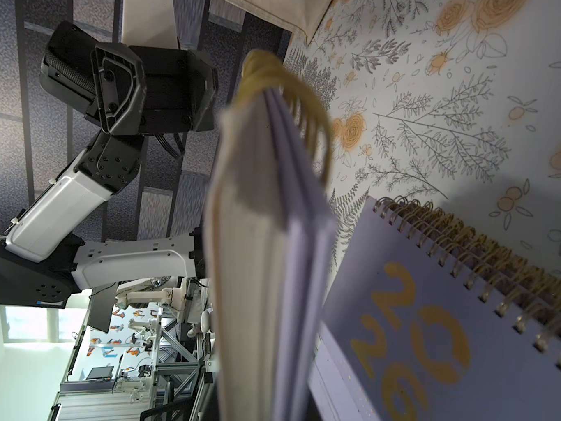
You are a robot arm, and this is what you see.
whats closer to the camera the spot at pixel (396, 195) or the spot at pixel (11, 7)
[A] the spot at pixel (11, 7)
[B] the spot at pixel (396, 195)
[B]
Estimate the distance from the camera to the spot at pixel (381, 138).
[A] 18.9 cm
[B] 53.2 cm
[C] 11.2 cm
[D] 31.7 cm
[D]
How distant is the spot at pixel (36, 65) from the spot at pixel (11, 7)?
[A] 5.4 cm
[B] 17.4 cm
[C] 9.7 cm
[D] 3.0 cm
[C]
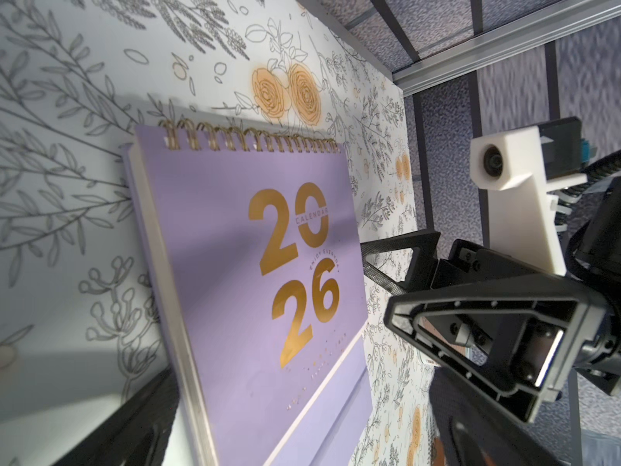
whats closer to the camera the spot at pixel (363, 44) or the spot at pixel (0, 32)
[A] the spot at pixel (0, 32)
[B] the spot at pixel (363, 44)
[A]
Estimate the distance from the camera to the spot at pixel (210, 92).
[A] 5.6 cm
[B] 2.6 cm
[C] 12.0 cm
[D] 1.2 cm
[C]
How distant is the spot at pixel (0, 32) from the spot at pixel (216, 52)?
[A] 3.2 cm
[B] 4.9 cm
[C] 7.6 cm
[C]
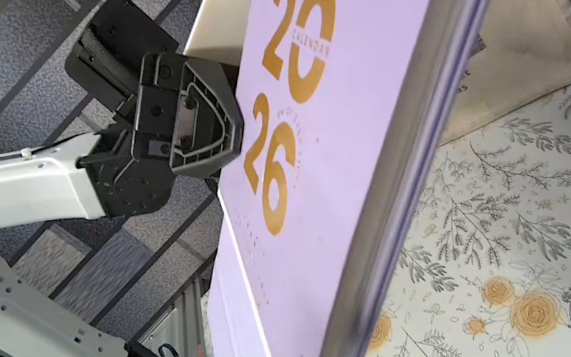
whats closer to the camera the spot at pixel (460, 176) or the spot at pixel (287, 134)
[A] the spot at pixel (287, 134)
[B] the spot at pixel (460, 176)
[A]
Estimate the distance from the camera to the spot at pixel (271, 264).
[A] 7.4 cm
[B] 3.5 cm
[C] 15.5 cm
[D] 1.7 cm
[C]
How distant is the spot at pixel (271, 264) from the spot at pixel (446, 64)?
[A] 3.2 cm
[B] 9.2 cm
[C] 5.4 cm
[B]
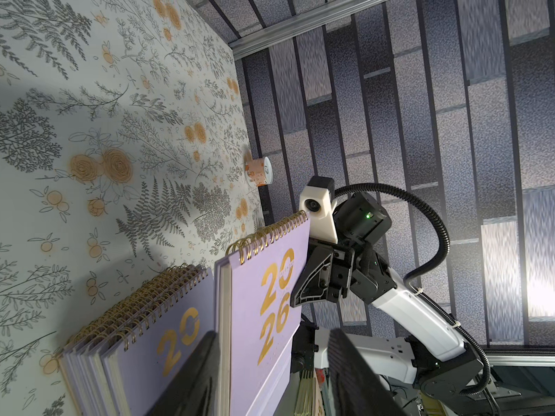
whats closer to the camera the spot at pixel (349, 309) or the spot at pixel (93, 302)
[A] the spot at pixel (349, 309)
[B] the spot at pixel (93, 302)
[B]
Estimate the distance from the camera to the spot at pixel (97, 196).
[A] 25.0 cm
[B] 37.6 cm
[A]
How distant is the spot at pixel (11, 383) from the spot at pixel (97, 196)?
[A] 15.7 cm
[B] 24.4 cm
[A]
